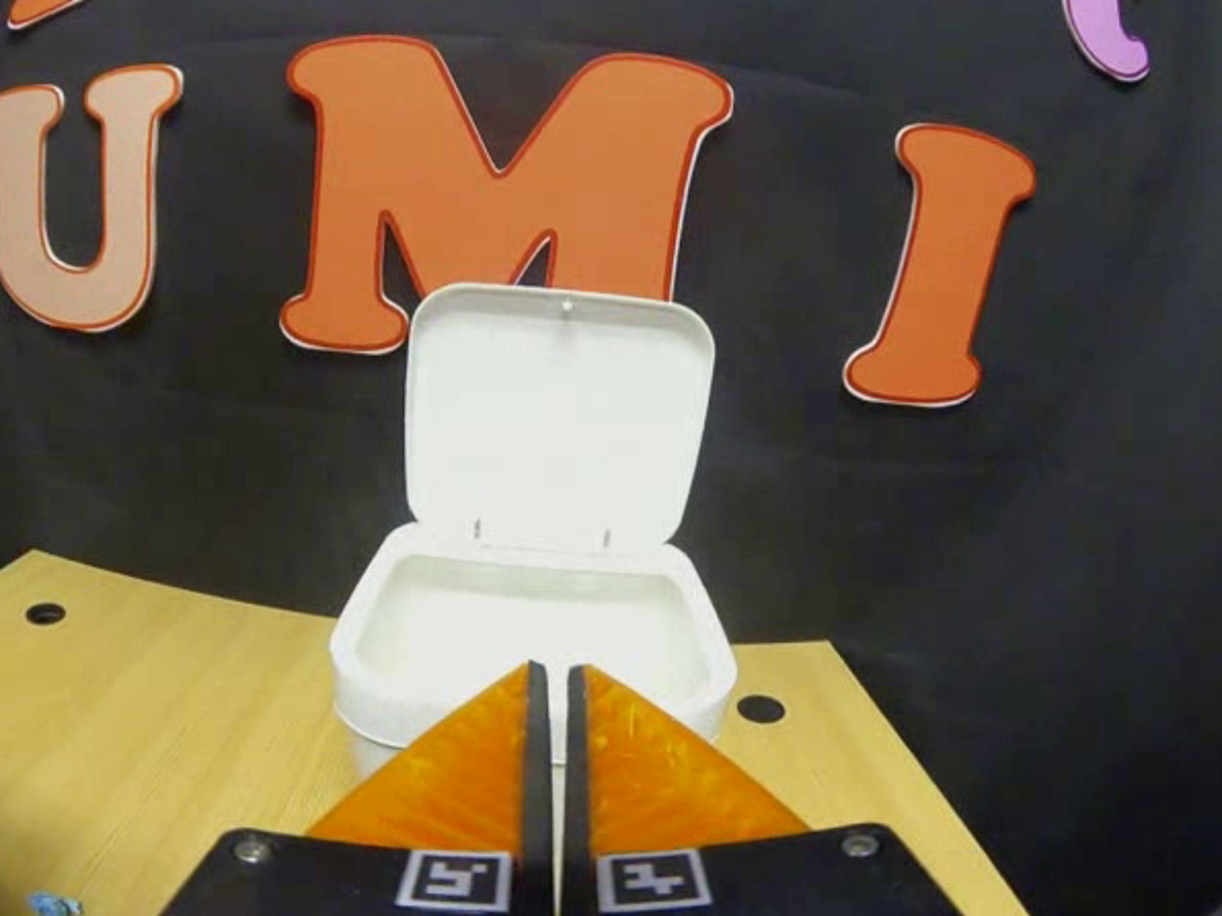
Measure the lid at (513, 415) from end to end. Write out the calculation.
True span ≈ 18.3 cm
Endpoints: (407, 406), (702, 432)
Span in the image = √((702 − 407)² + (432 − 406)²) = 296 px
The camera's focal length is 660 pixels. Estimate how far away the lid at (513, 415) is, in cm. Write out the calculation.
Distance from the camera = focal length × true span / span in the image = 660 × 18.3 / 296 = 40.8 cm
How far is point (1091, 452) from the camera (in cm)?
50.9
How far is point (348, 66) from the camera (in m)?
0.446
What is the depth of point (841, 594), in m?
0.617
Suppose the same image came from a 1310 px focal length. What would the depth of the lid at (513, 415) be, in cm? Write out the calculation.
Distance from the camera = focal length × true span / span in the image = 1310 × 18.3 / 296 = 81.0 cm
